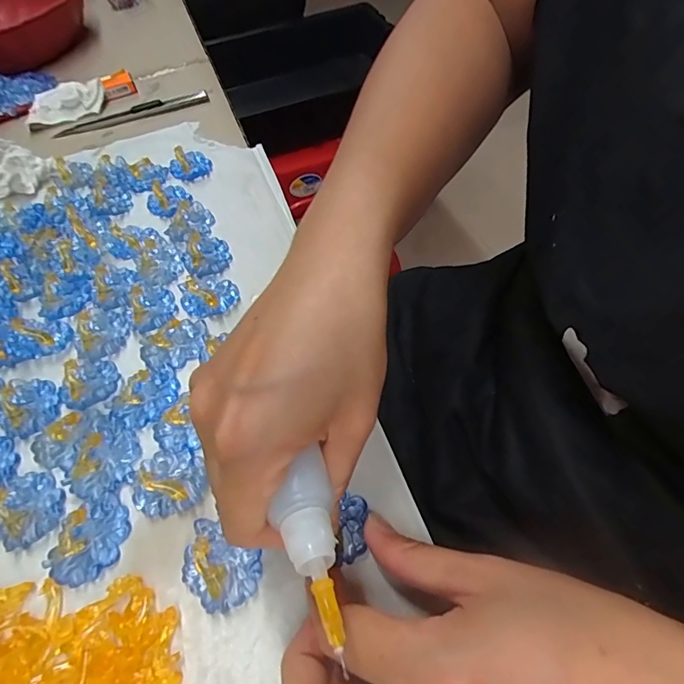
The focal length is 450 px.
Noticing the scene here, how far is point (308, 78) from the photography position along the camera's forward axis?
3.005 ft

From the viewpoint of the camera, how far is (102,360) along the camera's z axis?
0.253 metres

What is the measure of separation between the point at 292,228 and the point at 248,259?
4.1 centimetres

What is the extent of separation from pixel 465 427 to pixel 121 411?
21.1 cm

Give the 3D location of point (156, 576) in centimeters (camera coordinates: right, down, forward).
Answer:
(-7.9, 9.9, 18.9)

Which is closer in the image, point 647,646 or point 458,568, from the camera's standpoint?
point 647,646

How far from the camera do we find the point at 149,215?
13.07 inches

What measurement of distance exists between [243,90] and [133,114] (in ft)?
1.975

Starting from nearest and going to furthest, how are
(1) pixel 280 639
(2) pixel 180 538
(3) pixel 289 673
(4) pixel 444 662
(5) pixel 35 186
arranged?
(4) pixel 444 662 → (3) pixel 289 673 → (1) pixel 280 639 → (2) pixel 180 538 → (5) pixel 35 186

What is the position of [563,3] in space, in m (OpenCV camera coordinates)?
(0.104, -0.158, 0.209)

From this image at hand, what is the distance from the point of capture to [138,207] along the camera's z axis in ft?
1.106

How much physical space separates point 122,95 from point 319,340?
43.5 cm

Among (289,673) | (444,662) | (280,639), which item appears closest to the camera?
(444,662)

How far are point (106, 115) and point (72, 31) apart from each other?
0.188 meters

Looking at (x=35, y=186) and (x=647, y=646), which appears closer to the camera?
(x=647, y=646)

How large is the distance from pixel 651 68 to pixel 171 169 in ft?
1.028

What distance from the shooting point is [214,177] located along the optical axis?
0.348m

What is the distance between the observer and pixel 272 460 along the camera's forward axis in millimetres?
139

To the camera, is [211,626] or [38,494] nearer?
[211,626]

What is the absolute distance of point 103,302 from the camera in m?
0.275

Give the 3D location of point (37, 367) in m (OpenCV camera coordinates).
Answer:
(-0.175, 0.015, 0.257)

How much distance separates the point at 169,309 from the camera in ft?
0.893

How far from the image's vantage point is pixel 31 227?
30.9 centimetres
